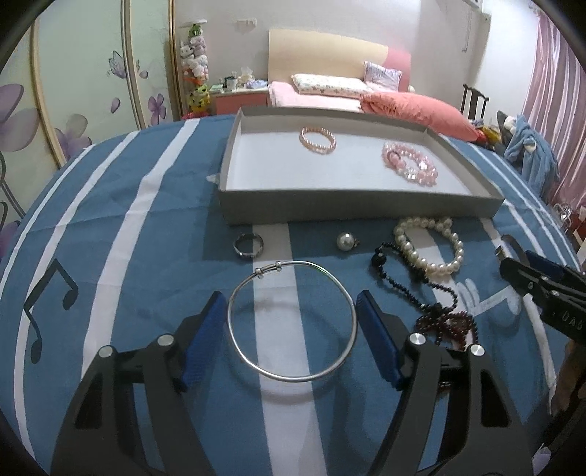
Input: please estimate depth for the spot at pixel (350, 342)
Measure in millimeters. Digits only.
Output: 105
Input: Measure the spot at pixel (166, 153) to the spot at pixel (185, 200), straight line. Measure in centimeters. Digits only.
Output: 12.3
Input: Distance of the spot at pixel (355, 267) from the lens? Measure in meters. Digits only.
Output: 0.154
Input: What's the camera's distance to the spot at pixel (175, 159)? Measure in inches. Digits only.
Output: 9.5
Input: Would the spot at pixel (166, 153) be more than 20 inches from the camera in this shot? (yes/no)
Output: No.
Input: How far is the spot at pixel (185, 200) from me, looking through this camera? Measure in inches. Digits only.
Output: 7.5
